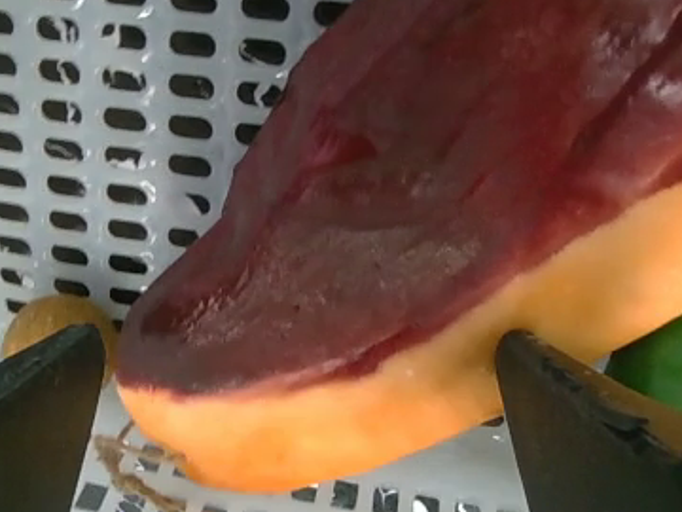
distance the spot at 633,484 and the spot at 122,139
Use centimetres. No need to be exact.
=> 13 centimeters
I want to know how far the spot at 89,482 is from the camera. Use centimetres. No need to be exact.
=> 19 centimeters
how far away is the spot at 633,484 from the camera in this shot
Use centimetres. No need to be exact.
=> 9 centimeters
